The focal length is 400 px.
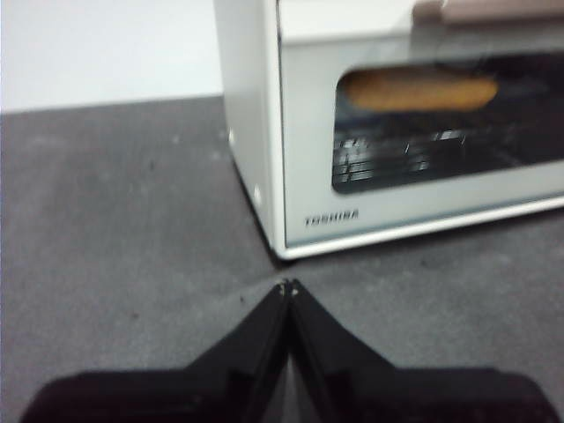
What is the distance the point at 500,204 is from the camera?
31.9 centimetres

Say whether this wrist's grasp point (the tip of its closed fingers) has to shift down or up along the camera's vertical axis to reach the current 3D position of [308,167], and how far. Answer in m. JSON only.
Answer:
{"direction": "up", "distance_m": 0.057}

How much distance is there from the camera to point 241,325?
9.8 centimetres

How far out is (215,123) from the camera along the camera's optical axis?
58.7 cm

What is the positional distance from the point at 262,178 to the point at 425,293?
0.472 ft

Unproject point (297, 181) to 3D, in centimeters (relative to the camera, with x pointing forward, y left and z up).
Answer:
(25.4, -0.6, 2.0)

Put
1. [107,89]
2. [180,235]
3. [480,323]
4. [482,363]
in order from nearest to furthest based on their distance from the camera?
[482,363] → [480,323] → [180,235] → [107,89]

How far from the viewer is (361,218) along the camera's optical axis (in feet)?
0.944

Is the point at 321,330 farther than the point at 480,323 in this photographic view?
No

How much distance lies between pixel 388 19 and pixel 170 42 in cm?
53.4

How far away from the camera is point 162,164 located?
0.476 metres

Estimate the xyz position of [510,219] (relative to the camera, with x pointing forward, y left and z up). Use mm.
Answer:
(367, -202, -7)

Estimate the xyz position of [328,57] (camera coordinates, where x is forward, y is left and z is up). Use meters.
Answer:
(0.216, -0.021, 0.083)

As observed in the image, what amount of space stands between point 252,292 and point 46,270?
0.552 feet

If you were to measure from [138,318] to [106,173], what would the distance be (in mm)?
241

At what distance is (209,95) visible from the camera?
0.705 meters

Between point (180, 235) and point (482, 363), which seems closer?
point (482, 363)

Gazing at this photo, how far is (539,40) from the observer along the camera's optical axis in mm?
244

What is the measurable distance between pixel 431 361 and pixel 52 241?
31.9cm

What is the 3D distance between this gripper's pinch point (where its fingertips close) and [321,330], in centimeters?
3.0

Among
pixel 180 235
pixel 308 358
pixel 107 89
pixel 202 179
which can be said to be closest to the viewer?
pixel 308 358

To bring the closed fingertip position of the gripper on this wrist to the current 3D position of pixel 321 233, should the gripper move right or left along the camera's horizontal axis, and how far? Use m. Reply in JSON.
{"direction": "right", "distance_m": 0.022}

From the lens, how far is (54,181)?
1.453ft

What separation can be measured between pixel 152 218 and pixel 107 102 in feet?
1.295

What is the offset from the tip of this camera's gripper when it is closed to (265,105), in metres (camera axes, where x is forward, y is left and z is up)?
(0.104, 0.014, 0.090)

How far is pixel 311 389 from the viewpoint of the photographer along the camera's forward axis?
86mm

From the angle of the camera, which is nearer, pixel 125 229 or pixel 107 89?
pixel 125 229
